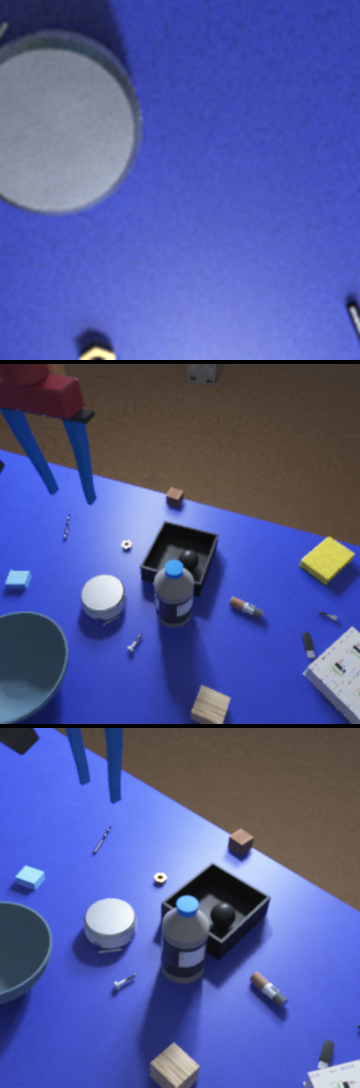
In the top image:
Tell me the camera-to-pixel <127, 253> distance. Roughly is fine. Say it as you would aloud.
Sixteen inches.
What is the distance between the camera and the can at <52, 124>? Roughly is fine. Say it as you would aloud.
Fourteen inches.
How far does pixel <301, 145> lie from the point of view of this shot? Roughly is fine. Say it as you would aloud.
Sixteen inches.
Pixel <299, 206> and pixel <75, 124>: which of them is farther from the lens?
Pixel <299, 206>.
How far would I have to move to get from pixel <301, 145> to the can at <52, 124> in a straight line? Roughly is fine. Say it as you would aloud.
Five inches.
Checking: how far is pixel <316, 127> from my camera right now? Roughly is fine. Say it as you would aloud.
Sixteen inches.
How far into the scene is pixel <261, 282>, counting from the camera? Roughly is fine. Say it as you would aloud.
Seventeen inches.
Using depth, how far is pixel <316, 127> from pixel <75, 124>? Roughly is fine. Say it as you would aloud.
Five inches.
